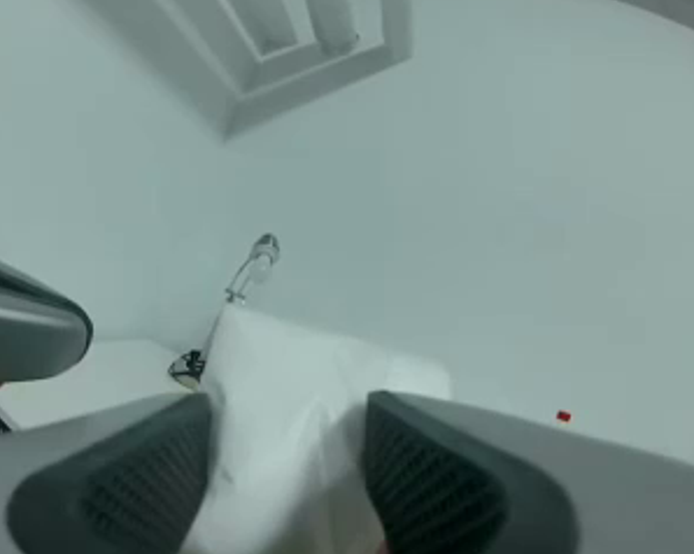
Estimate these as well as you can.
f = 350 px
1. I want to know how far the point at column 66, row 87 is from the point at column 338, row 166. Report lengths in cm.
73.3 centimeters
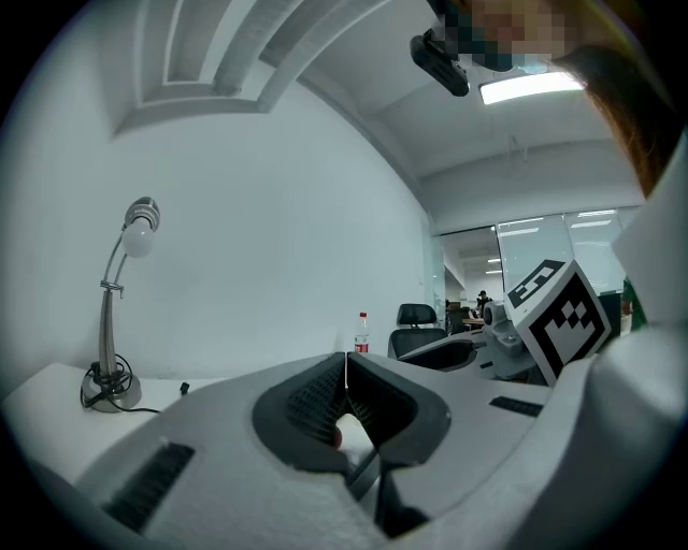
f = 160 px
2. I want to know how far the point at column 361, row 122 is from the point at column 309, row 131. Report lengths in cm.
116.0 centimeters
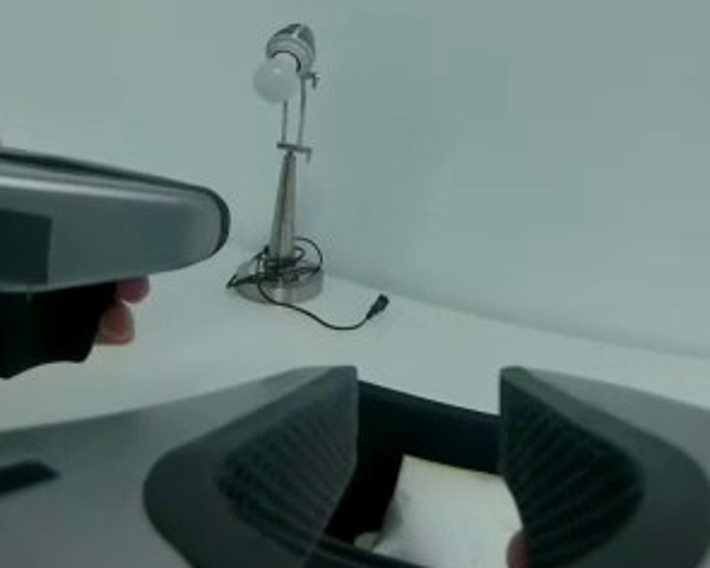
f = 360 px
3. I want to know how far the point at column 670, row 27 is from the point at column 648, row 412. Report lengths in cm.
58.4 centimeters
